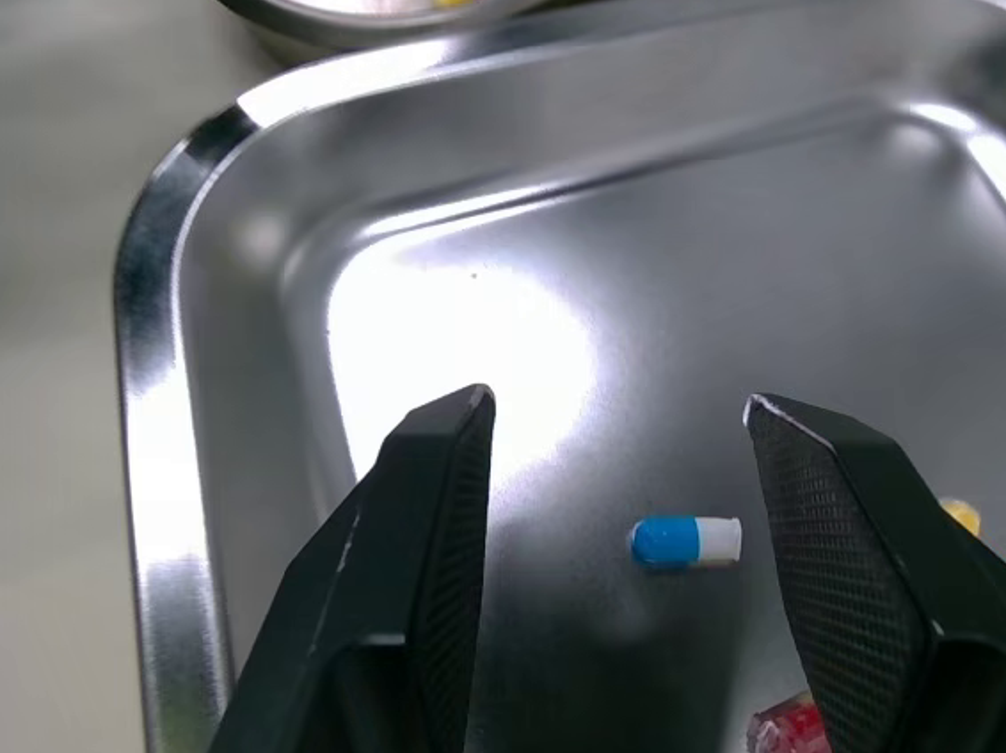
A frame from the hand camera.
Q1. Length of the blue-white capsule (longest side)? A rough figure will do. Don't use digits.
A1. Twenty millimetres

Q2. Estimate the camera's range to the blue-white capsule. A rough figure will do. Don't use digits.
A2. One hundred twenty-one millimetres

